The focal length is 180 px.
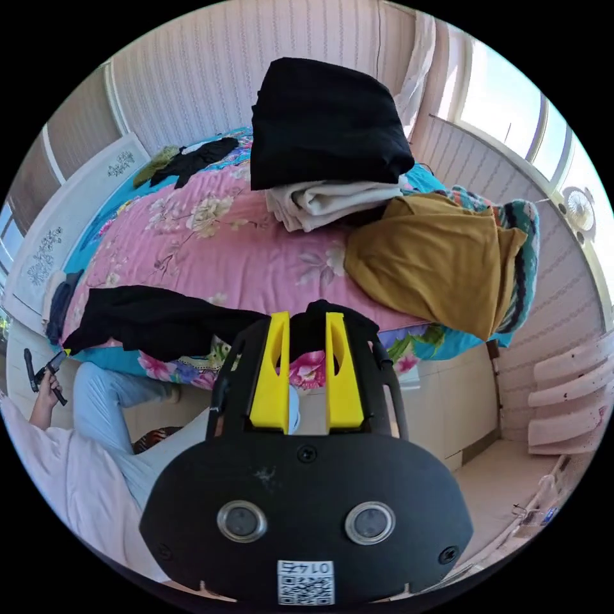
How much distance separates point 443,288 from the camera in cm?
29.1

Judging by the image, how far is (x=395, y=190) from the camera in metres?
0.307

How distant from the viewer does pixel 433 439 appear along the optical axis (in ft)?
2.398

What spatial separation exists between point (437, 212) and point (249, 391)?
0.407 meters

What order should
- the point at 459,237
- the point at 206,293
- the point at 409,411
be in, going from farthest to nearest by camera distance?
1. the point at 409,411
2. the point at 206,293
3. the point at 459,237

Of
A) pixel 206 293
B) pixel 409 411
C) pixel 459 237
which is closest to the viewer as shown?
pixel 459 237

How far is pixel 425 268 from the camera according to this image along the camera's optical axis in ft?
0.986

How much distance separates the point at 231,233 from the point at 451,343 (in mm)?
655

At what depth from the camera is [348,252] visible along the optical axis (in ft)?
1.340

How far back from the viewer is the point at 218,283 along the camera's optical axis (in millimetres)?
386

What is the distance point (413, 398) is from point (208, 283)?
1070 mm

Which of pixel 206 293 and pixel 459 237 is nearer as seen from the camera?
pixel 459 237

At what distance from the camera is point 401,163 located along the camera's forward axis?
21.1cm

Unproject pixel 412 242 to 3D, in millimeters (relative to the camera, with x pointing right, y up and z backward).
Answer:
(202, 138, -300)

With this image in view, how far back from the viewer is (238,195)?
534 millimetres

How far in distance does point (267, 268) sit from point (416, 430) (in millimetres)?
1076

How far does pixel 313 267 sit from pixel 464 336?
0.431 m

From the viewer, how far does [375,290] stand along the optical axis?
35.4 centimetres

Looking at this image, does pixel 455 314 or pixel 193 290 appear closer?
pixel 455 314

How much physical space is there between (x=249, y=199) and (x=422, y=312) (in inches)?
23.82

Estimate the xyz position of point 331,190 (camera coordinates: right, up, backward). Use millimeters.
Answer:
(40, 210, -265)

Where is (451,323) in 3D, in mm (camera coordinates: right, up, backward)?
(295, -20, -299)

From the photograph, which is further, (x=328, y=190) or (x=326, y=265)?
(x=326, y=265)
